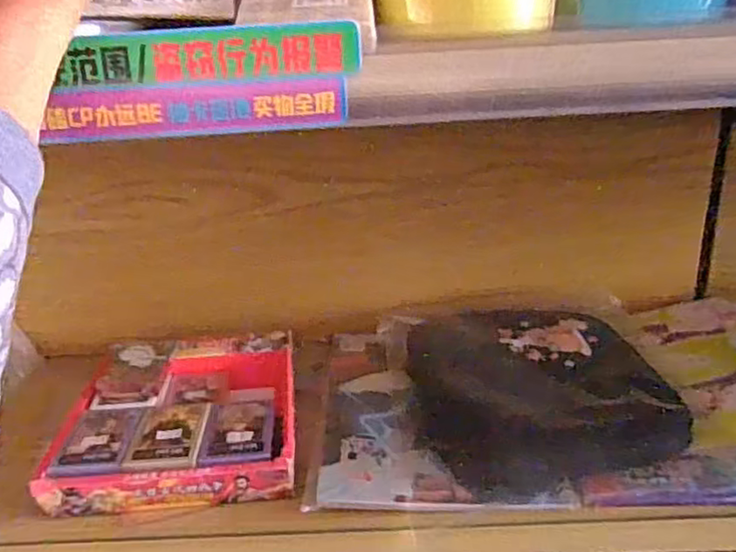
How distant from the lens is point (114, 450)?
0.548m

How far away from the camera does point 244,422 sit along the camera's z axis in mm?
577

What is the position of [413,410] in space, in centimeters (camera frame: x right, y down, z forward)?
(4.4, 13.0, 62.3)

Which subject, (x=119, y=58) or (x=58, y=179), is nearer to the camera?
(x=119, y=58)

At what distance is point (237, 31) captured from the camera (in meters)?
0.378

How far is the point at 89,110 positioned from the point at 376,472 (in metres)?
0.359

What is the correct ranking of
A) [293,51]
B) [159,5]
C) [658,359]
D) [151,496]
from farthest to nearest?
[658,359] > [151,496] > [159,5] > [293,51]

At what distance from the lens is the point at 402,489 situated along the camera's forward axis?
1.759ft

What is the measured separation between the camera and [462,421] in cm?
59.6

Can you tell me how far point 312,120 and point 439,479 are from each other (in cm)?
32.2

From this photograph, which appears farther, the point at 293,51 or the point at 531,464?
the point at 531,464

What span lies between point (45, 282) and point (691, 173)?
0.751 metres

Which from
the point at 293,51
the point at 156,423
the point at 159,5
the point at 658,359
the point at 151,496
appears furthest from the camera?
the point at 658,359

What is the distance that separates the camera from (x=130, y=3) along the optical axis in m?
0.431

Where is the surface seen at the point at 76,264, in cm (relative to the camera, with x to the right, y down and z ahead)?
(-34.5, -1.4, 76.3)

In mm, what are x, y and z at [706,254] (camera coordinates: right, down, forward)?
(394, -25, 758)

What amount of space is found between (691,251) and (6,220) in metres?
0.721

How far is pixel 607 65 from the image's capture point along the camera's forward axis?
15.76 inches

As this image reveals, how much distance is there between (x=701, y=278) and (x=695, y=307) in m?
0.036

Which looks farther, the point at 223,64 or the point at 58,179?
the point at 58,179

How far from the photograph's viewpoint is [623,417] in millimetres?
568

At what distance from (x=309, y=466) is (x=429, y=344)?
0.201 m

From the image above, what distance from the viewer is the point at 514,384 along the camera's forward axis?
620mm
